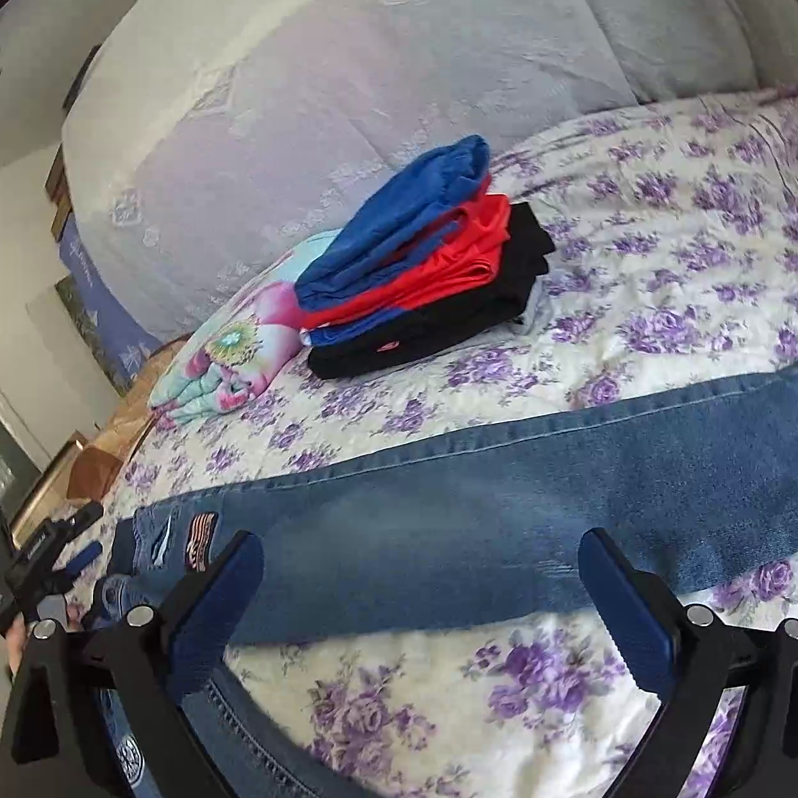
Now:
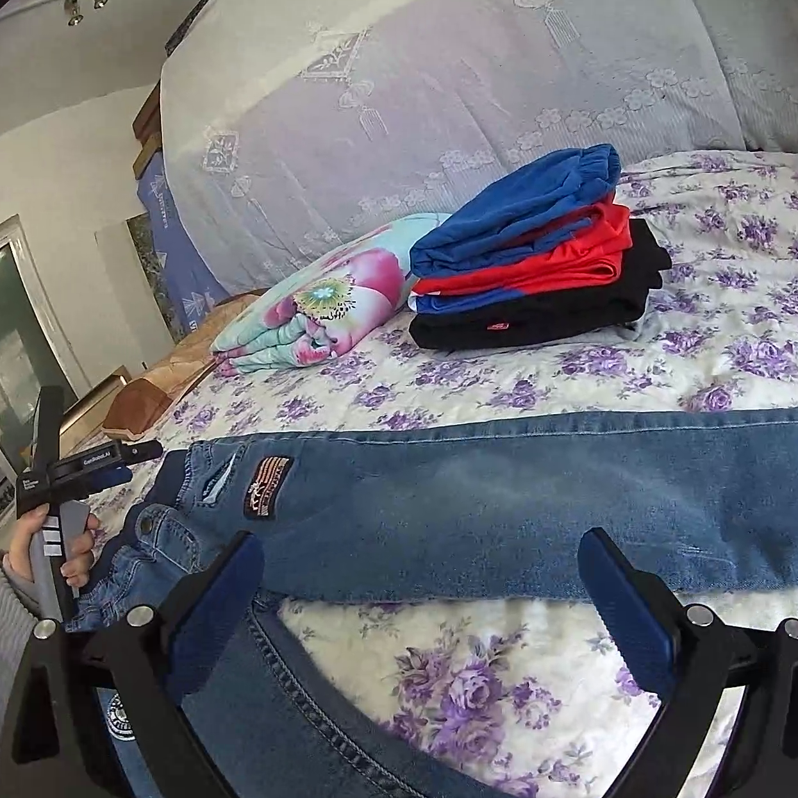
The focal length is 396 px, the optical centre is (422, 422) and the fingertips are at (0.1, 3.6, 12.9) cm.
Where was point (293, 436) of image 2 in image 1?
[215, 491]
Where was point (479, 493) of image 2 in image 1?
[366, 531]
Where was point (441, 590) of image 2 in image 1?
[346, 626]
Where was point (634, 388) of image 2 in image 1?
[518, 391]
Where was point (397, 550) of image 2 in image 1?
[307, 592]
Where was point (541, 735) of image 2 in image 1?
[422, 755]
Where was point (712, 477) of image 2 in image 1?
[595, 481]
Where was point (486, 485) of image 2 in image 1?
[374, 522]
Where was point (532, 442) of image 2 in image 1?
[413, 470]
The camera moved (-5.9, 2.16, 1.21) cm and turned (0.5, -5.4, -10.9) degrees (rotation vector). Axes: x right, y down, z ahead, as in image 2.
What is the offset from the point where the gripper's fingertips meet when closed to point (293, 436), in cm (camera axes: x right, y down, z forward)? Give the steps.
Same point in image 1: (215, 491)
Lens distortion: too large to triangulate
Estimated depth ≈ 34.6 cm
Right of the camera ≈ -11.7 cm
Down from the camera ≈ 1.2 cm
Offset = (right, down, depth) - fingertips = (-11.7, 1.2, 34.6) - (0.1, 3.6, 12.9) = (-11.8, -2.4, 21.7) cm
Between the fingers? no
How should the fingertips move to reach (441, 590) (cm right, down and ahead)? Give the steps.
Same point in image 1: (346, 626)
Lens distortion: too large to triangulate
Estimated depth ≈ 17.8 cm
Right of the camera ≈ 0.9 cm
Down from the camera ≈ 8.1 cm
Offset = (right, down, depth) - fingertips = (0.9, 8.1, 17.8) - (0.1, 3.6, 12.9) = (0.8, 4.5, 4.9) cm
Between the fingers? no
